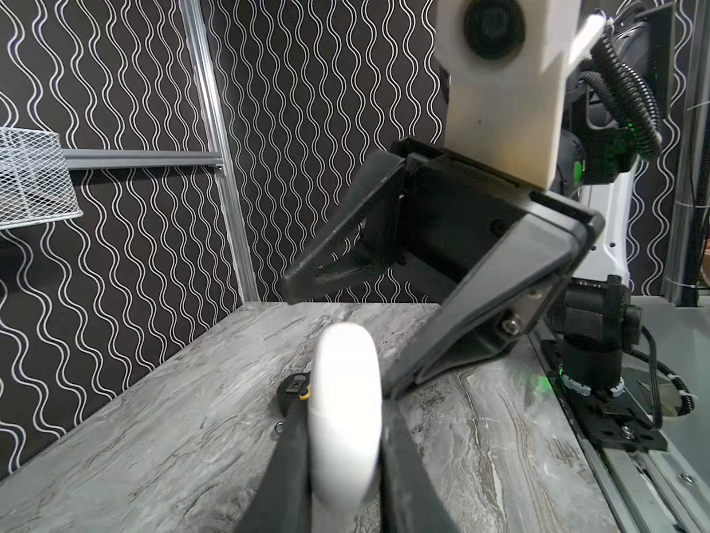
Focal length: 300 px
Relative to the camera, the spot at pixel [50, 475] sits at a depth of 399 mm.
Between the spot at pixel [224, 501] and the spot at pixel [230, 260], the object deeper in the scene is the spot at pixel [230, 260].
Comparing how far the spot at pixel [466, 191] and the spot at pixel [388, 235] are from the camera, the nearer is the spot at pixel [466, 191].
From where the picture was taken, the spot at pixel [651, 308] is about 593 mm away.
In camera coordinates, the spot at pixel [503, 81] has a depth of 96 mm.
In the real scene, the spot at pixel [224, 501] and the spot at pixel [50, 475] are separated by 260 mm, point to point.
